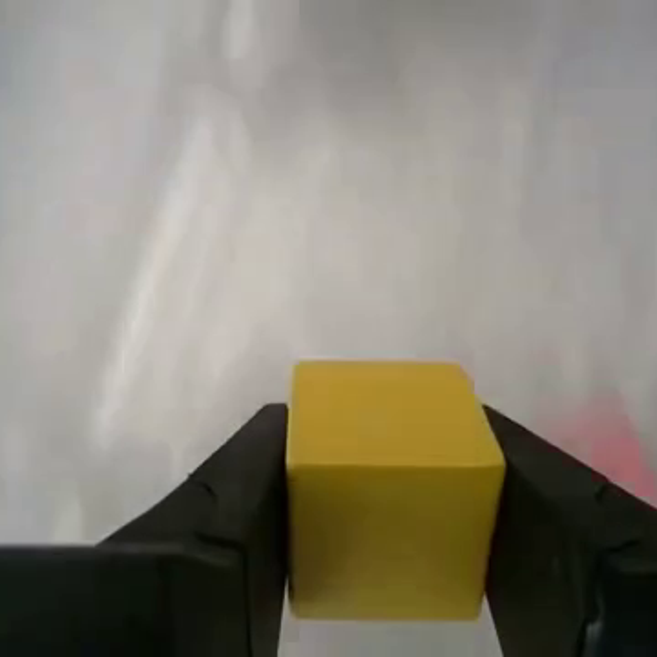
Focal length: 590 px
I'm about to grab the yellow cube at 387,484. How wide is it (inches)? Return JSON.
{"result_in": 1.1}
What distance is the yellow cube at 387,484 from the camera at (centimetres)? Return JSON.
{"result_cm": 7.9}
